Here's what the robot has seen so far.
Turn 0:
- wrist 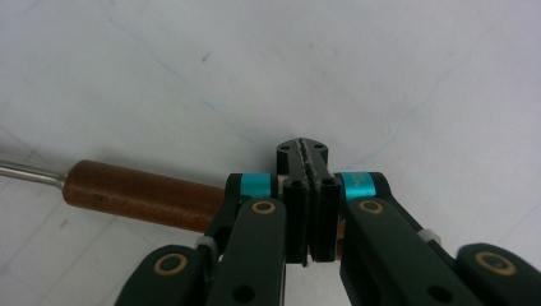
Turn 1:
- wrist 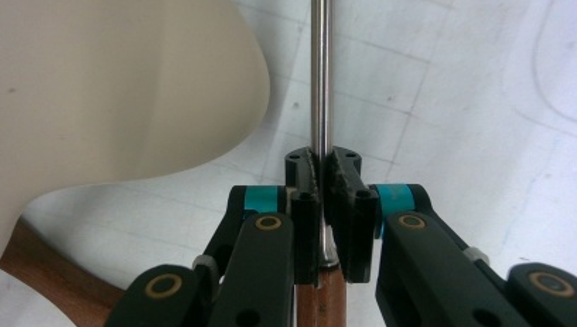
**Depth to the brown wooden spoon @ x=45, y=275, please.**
Roughly 12.4 cm

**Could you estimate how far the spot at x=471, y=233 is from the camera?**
Roughly 13.1 cm

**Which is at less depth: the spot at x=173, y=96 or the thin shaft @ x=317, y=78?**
The spot at x=173, y=96

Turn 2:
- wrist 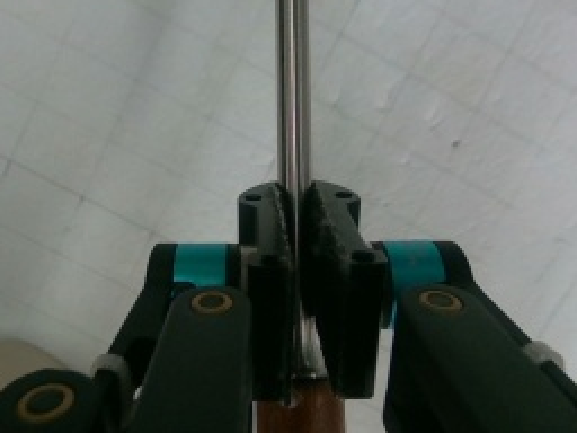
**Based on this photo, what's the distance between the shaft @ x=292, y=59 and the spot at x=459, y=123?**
Roughly 7.7 cm

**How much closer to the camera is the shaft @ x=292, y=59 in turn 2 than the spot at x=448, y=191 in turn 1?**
3.1 cm

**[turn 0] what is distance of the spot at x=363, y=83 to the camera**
Roughly 11.1 cm

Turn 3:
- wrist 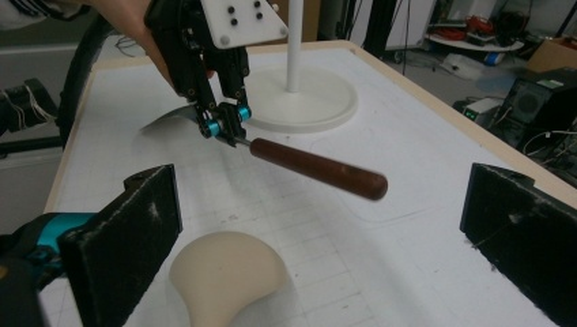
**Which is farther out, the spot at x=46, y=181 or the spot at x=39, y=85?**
The spot at x=39, y=85

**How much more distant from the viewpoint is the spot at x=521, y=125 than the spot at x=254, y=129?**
Roughly 95.1 cm

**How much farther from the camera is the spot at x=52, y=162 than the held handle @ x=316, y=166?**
Roughly 103.1 cm

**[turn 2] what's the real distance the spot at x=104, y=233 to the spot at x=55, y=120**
Roughly 3.7 cm

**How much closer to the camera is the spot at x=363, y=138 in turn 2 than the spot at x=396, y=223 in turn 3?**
13.9 cm

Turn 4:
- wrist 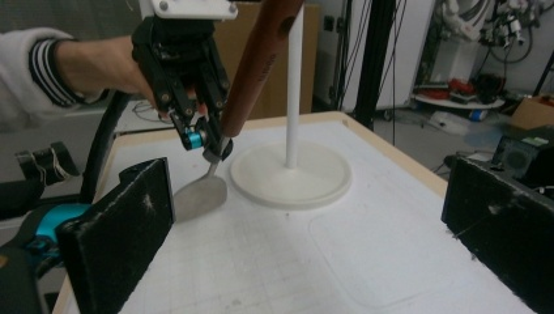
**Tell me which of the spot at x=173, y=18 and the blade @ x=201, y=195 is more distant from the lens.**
The blade @ x=201, y=195

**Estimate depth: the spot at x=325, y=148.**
Roughly 55.5 cm

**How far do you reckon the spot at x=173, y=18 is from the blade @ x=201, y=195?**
Roughly 22.1 cm

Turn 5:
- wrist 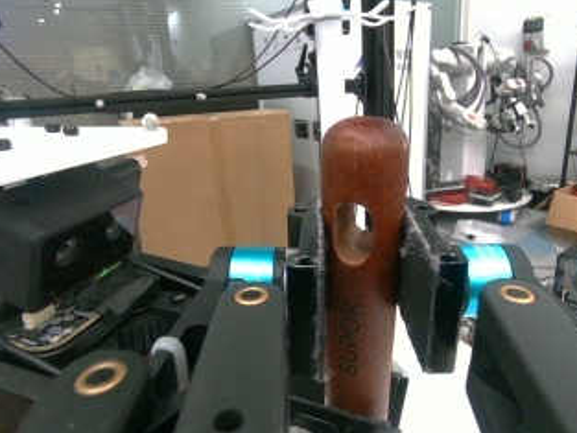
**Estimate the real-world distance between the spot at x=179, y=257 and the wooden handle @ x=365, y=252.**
Roughly 178.3 cm

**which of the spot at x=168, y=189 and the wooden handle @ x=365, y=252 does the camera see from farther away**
The spot at x=168, y=189

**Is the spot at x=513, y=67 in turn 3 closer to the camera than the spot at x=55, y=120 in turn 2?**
No

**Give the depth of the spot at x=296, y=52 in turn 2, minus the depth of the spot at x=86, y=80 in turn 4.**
-19.7 cm

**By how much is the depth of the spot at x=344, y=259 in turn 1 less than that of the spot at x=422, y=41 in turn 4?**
210.8 cm

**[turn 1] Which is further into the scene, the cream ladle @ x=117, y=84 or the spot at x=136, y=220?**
The spot at x=136, y=220

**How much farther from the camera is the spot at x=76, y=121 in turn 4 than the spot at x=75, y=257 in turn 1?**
221.5 cm

